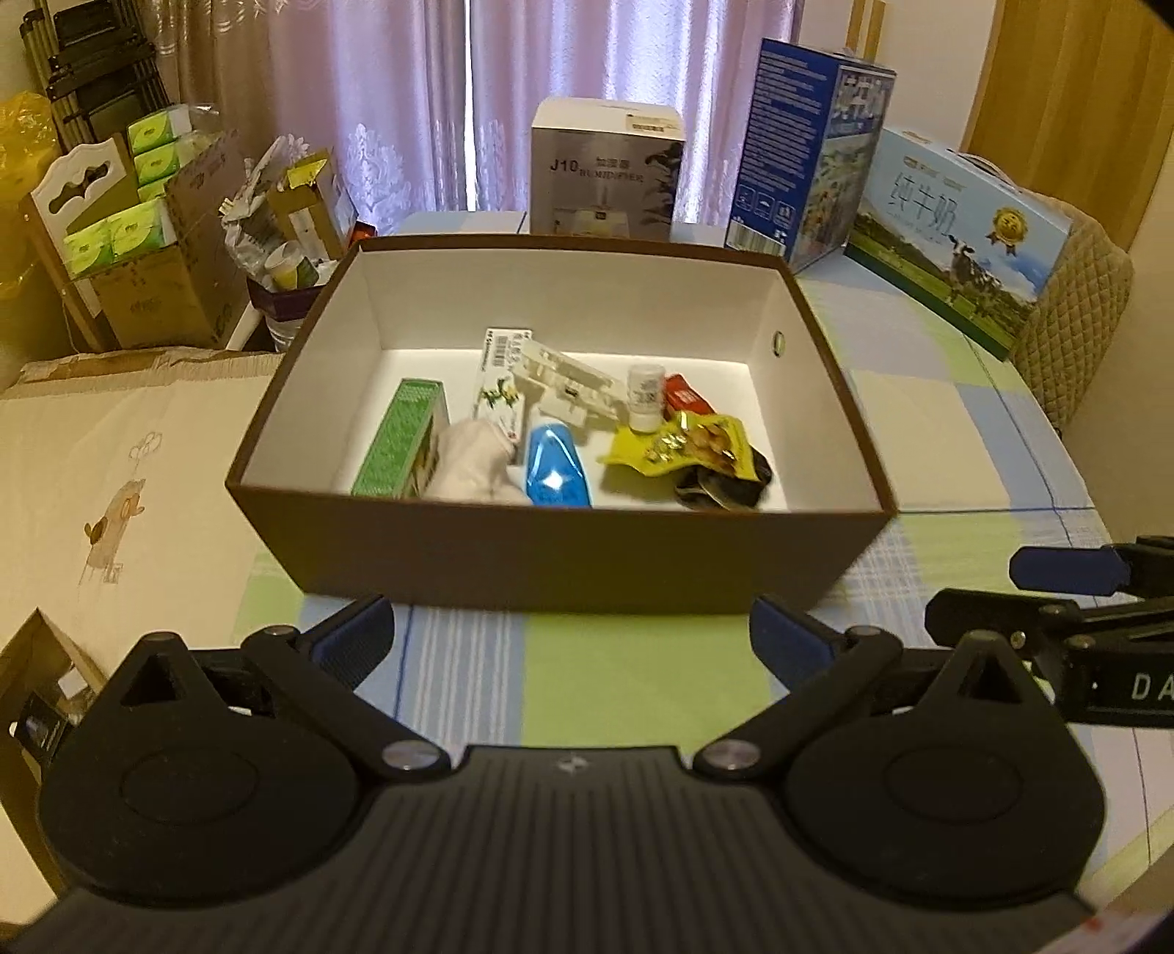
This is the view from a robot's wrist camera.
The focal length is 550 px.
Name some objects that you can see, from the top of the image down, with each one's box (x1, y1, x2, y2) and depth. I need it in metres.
- tall blue box: [725, 39, 896, 272], 0.438 m
- brown open box: [90, 131, 247, 348], 0.837 m
- green tissue pack: [134, 132, 215, 186], 0.849 m
- green tissue pack: [105, 199, 176, 263], 0.688 m
- brown open box: [227, 235, 895, 613], 0.452 m
- white bottle: [627, 364, 666, 433], 0.401 m
- red packet: [665, 374, 715, 419], 0.416 m
- green box: [351, 379, 448, 498], 0.323 m
- yellow snack packet: [600, 412, 757, 481], 0.375 m

